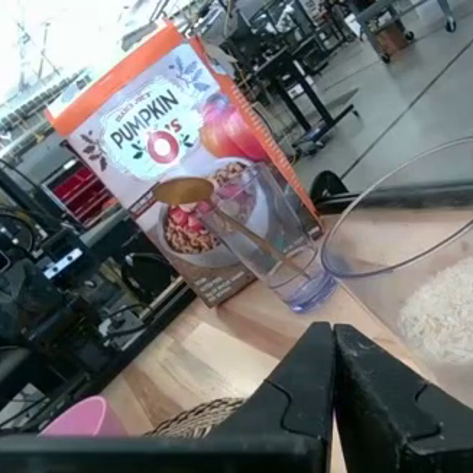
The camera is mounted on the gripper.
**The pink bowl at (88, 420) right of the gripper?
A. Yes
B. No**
B. No

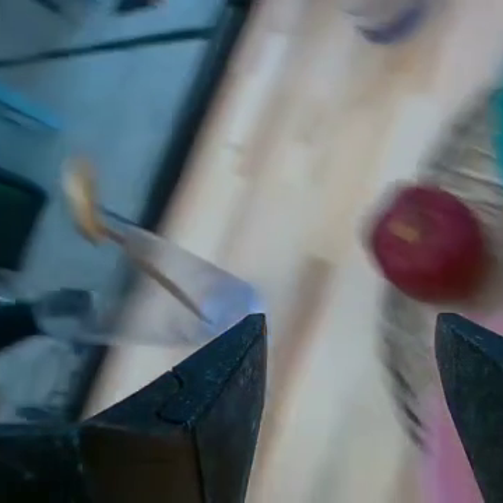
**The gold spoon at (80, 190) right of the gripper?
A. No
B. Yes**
A. No

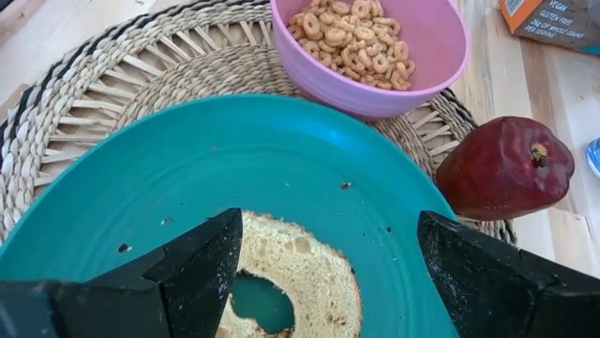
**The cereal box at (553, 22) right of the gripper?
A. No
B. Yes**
B. Yes

